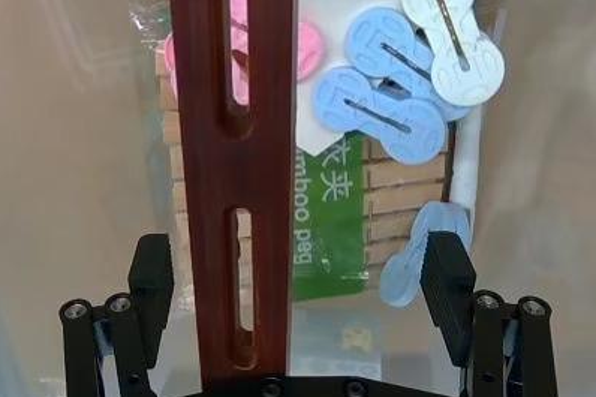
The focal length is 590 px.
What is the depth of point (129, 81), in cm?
29.0
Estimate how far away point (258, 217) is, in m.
0.10
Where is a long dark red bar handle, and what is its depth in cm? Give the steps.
Position in the image: (238, 153)
Edges: (180, 108), (294, 99)
Apparent size = √((294 - 180)² + (108 - 99)²) = 114 px
Physical size ≈ 1.8 cm
Distance from the camera = focal length × physical size / apparent size = 590 × 1.8 / 114 = 9.3 cm
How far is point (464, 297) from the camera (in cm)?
15.7
